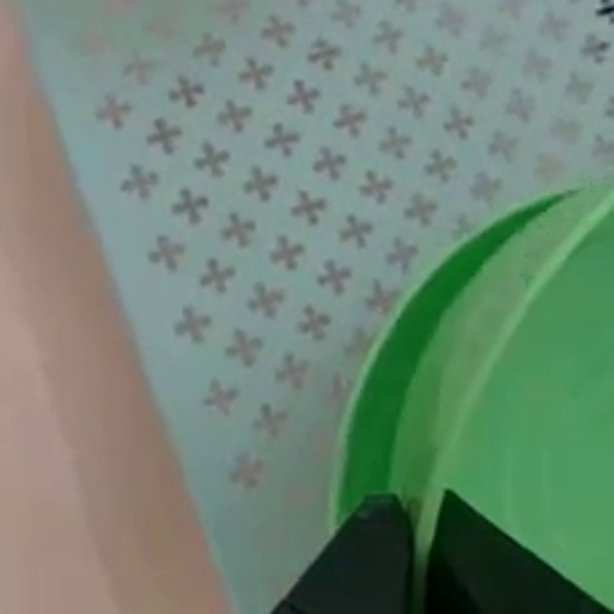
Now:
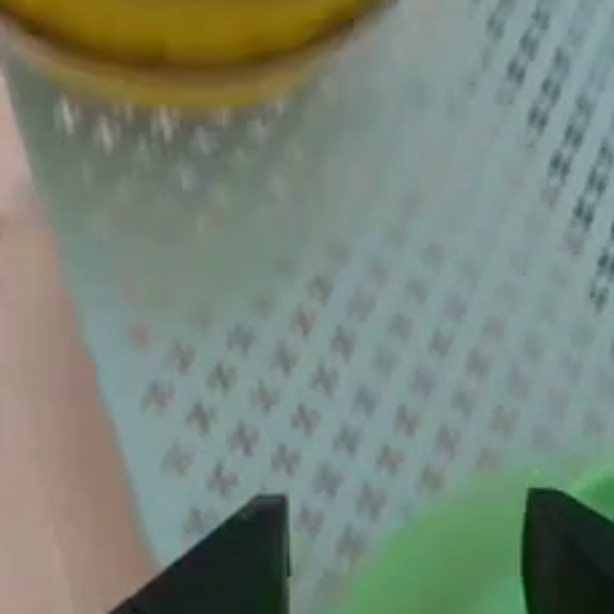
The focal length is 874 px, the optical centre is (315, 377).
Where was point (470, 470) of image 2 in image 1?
[465, 194]
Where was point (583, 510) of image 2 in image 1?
on the gripper
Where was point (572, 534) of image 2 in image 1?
on the gripper
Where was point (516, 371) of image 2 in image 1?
[518, 91]
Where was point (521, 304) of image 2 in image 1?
[526, 15]
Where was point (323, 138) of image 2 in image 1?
out of view
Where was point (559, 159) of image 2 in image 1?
out of view
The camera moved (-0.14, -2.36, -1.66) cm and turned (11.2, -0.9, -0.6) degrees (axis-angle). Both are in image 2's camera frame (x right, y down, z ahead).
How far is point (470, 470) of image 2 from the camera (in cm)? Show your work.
Same point in image 1: (465, 194)
Lens distortion: small
With the camera's turn undone = (465, 194) rotated by (-11.2, 0.9, 0.6) degrees = (477, 369)
Disparity in y = 369 - 470 = -101 px
Pixels from centre = 369 - 377 = -8 px
Depth = (focal length * move down - pixels from centre * move ahead) / disparity = (874 * (-2.36) - (-8) * (-1.66)) / (-101) = (-2062.64 - 13.28) / (-101) = -2075.92 / (-101) = 20.6 cm
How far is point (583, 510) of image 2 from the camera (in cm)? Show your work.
Same point in image 1: it moves with the camera, so can't triangulate
Depth ≈ 9.8 cm
